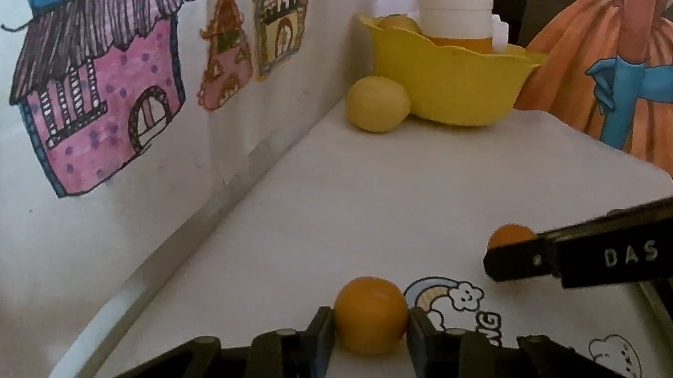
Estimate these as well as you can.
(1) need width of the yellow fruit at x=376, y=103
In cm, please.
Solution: 6.1
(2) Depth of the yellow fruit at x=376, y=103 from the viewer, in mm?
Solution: 327
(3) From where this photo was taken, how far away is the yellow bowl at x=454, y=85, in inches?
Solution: 13.1
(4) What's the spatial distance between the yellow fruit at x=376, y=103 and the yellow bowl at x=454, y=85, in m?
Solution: 0.079
